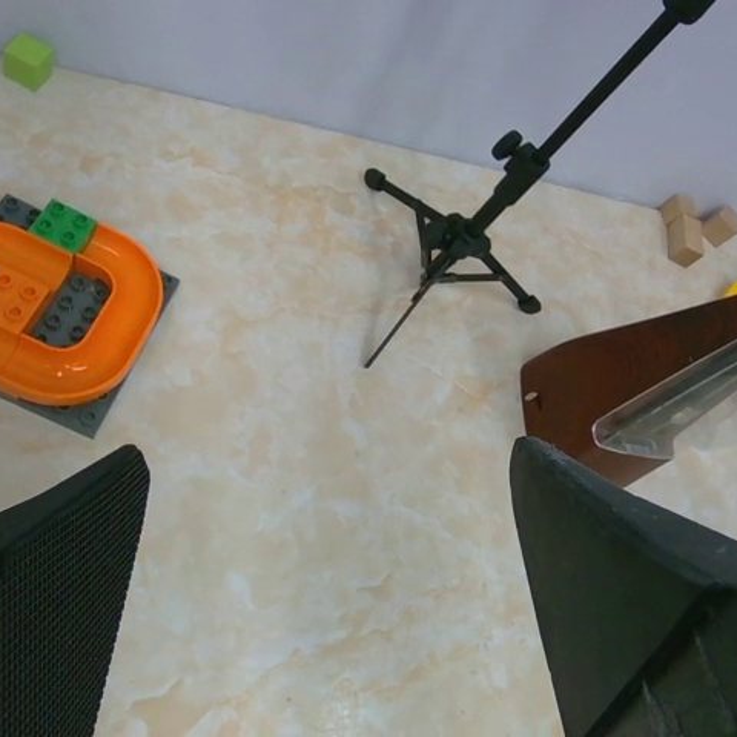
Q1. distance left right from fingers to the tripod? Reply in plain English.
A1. Measured sideways from the fingers, the position of the tripod is 9.1 cm right.

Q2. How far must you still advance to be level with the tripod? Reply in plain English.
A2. The axial distance from the jaws to the tripod is 31.8 cm.

